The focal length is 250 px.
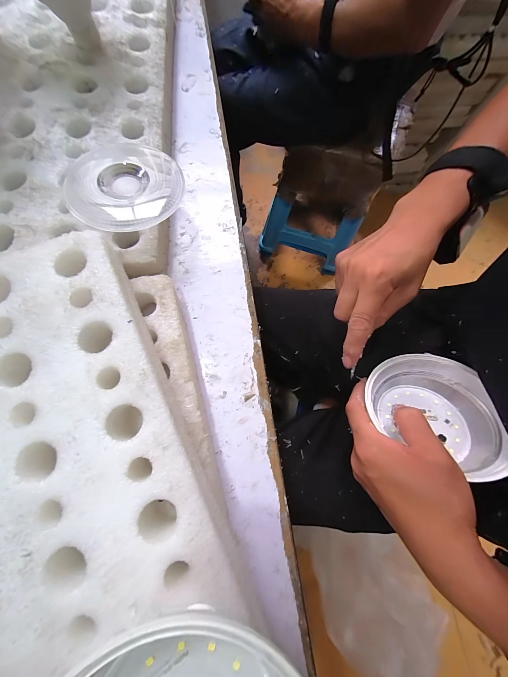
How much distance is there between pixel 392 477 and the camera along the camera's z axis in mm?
182

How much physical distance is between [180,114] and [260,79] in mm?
331

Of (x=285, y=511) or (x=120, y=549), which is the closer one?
(x=120, y=549)

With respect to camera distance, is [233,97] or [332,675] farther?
[332,675]

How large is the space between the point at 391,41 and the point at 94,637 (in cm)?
77.8

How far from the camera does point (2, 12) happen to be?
315mm

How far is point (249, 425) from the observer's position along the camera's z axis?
252 mm

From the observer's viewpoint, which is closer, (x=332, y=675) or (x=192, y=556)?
(x=192, y=556)

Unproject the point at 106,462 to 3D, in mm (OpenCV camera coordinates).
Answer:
(-101, 85, 170)

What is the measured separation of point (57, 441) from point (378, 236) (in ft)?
0.99

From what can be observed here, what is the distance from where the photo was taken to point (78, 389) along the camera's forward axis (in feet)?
0.59

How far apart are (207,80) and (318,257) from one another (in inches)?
33.66

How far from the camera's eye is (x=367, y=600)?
670mm

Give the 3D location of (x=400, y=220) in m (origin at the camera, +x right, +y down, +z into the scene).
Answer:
(0.130, -0.105, 0.220)

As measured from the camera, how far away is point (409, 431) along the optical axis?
18.7cm

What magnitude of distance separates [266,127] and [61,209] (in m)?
0.57

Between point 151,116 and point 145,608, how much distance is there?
1.466 ft

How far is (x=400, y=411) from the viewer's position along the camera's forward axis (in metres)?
0.20

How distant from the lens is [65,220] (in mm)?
254

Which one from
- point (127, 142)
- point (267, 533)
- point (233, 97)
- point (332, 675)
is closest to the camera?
point (267, 533)

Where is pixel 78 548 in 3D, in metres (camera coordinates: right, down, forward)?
(-0.112, 0.134, 0.158)

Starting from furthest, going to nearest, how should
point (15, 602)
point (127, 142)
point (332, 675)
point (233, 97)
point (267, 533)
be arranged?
point (332, 675)
point (233, 97)
point (127, 142)
point (267, 533)
point (15, 602)

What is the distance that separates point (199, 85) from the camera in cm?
35.3
